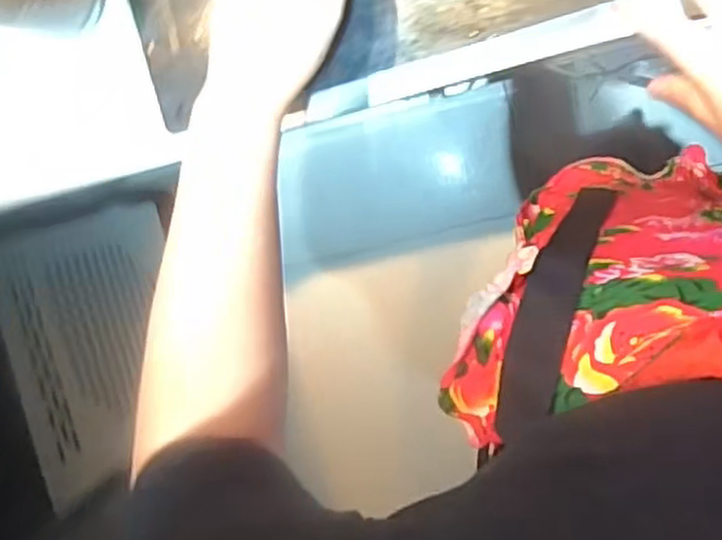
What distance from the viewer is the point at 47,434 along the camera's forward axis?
0.94 metres

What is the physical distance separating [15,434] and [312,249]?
2.012 feet

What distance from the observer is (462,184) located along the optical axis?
1.34 metres

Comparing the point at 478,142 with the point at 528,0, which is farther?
the point at 478,142

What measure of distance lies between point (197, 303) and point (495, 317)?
0.586 ft

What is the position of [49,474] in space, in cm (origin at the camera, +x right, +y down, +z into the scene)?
(-37.0, 23.7, 94.8)

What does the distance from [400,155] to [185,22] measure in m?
0.84

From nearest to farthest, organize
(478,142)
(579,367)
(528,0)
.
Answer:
(579,367) → (528,0) → (478,142)

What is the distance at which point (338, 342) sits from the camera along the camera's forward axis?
4.647 ft

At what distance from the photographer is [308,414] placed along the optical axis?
141.9cm

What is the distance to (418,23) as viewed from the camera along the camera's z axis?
0.48 metres

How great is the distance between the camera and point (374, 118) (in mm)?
1319

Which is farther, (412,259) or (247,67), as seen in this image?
(412,259)

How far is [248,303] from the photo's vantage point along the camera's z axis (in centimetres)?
41.5

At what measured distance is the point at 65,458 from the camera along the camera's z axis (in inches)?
38.21

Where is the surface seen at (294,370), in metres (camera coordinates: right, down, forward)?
(-0.118, 0.175, 1.410)

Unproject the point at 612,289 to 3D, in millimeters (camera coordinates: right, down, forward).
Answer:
(148, 10, 441)

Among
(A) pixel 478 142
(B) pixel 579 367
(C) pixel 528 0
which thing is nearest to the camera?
(B) pixel 579 367

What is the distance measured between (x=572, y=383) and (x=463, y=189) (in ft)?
3.17

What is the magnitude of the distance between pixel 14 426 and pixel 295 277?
1.914 ft

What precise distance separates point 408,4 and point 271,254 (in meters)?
0.19

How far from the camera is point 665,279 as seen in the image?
0.43 metres
